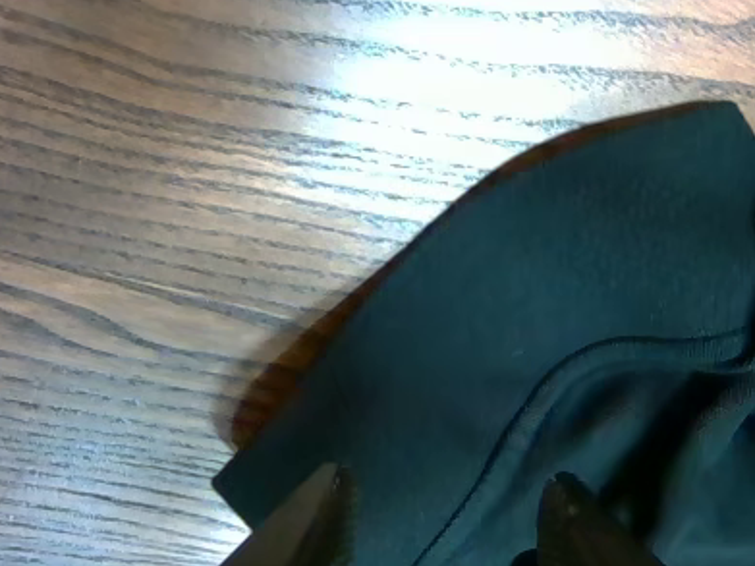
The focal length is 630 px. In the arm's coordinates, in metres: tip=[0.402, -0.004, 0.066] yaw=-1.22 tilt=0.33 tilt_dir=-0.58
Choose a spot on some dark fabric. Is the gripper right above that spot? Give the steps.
Dark fabric: pixel (663, 327)
Going straight down, the gripper lands at: (377, 342)
Gap right in the image: about 0.075 m
Gap up in the image: about 0.000 m
Image right, in the arm's axes = (cos(yaw), sin(yaw)) = (cos(-1.22), sin(-1.22)) = (0.344, -0.939)
Image up, in the arm's axes = (-sin(yaw), cos(yaw)) = (0.939, 0.344)
Move = gap right * image right + gap up * image up = 0.075 * (0.344, -0.939) + 0.000 * (0.939, 0.344) = (0.026, -0.070) m
Target = tip + move = (0.402, -0.004) + (0.026, -0.070) = (0.428, -0.074) m
Length of the move = sqrt(0.026^2 + (-0.070)^2) = 0.075 m
Lined up (within 0.02 m)? 0.075 >= 0.02, so no
